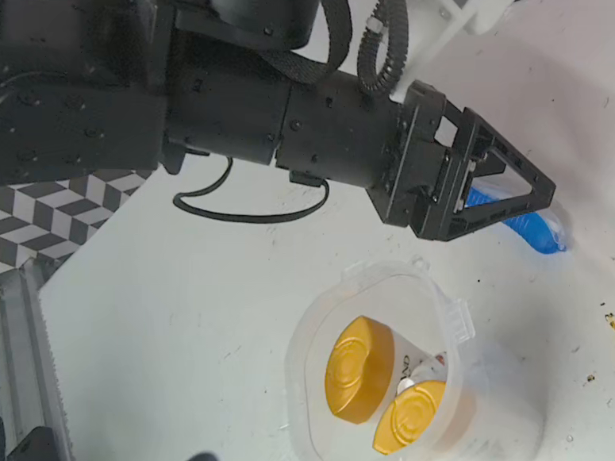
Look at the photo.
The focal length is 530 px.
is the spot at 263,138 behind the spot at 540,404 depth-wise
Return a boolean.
False
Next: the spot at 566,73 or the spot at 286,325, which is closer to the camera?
The spot at 566,73
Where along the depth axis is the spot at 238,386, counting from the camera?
44.2 cm
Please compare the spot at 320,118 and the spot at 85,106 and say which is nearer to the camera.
The spot at 85,106
